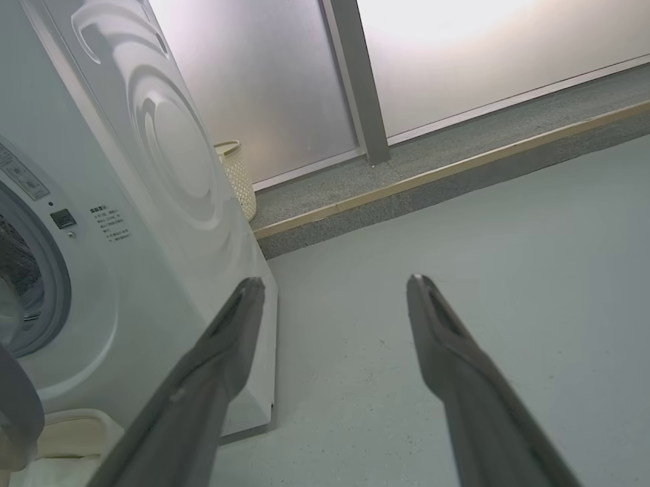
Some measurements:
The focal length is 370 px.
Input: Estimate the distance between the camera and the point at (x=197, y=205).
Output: 637mm
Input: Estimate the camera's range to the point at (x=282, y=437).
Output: 670mm
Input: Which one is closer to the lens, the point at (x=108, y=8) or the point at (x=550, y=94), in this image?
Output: The point at (x=108, y=8)
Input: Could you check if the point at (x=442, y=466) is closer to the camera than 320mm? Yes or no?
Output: No
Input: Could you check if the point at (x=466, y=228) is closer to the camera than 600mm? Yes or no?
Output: No
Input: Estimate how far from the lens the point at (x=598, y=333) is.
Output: 648mm
